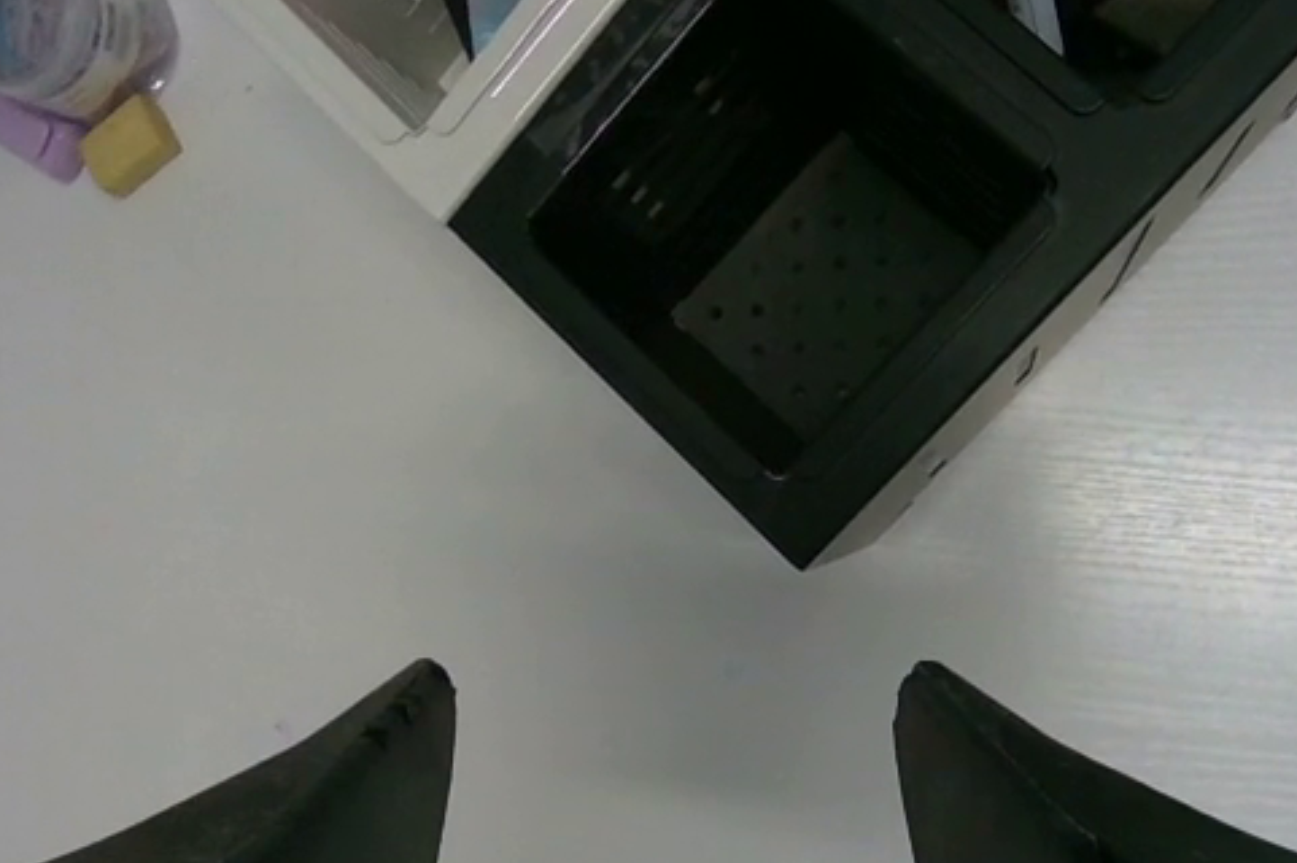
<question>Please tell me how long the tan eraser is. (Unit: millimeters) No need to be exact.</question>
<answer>35mm</answer>
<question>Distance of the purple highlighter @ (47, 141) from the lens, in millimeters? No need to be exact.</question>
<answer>401mm</answer>
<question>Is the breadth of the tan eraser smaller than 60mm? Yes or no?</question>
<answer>Yes</answer>
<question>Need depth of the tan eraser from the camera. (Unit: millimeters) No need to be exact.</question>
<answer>390mm</answer>
